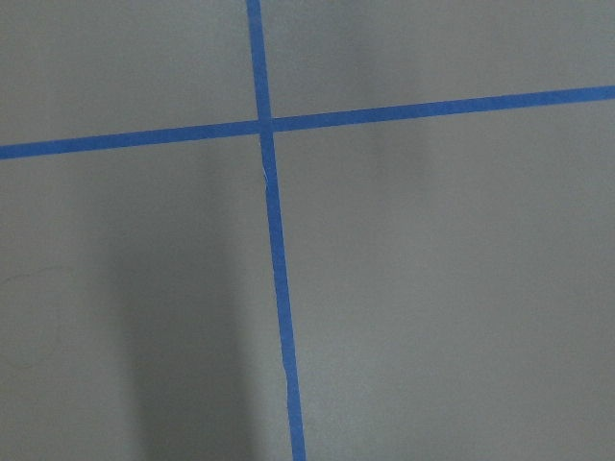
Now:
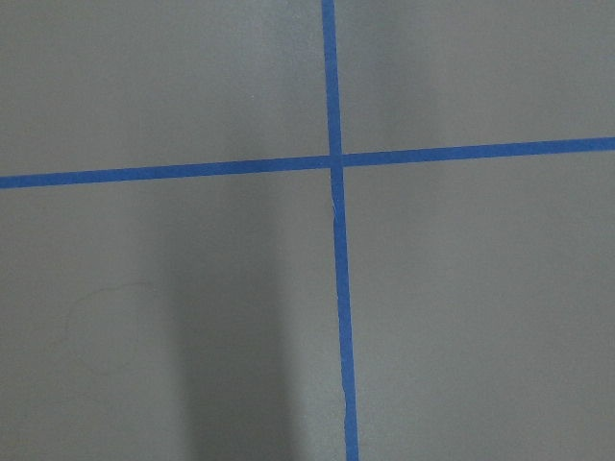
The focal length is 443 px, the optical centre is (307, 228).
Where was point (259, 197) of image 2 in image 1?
[185, 168]
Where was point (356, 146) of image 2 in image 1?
[285, 109]
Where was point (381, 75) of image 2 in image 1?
[309, 31]
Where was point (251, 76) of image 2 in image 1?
[168, 36]
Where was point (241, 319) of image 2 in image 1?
[172, 299]
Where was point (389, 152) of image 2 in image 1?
[322, 114]
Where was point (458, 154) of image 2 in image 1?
[394, 114]
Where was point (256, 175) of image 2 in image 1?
[179, 144]
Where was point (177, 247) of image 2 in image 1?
[98, 226]
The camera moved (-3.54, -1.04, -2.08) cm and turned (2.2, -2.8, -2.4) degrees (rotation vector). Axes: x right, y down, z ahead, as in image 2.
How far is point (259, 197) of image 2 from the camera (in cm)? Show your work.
Same point in image 1: (185, 168)
Lens distortion: small
With the camera's turn undone = (185, 168) rotated by (-2.2, 2.8, 2.4) degrees = (211, 181)
Parallax in x = 211 - 259 = -48 px
Pixels from centre = 211 - 307 = -96 px
Depth = (focal length * move right - pixels from centre * move ahead) / parallax = (443 * (-3.54) - (-96) * (-2.08)) / (-48) = (-1568.22 - 199.68) / (-48) = -1767.9 / (-48) = 36.8 cm
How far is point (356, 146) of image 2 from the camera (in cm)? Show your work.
Same point in image 1: (285, 109)
Lens distortion: small
With the camera's turn undone = (285, 109) rotated by (-2.2, 2.8, 2.4) degrees = (311, 127)
Parallax in x = 311 - 356 = -45 px
Pixels from centre = 311 - 307 = 4 px
Depth = (focal length * move right - pixels from centre * move ahead) / parallax = (443 * (-3.54) - 4 * (-2.08)) / (-45) = (-1568.22 - (-8.32)) / (-45) = -1559.9 / (-45) = 34.7 cm
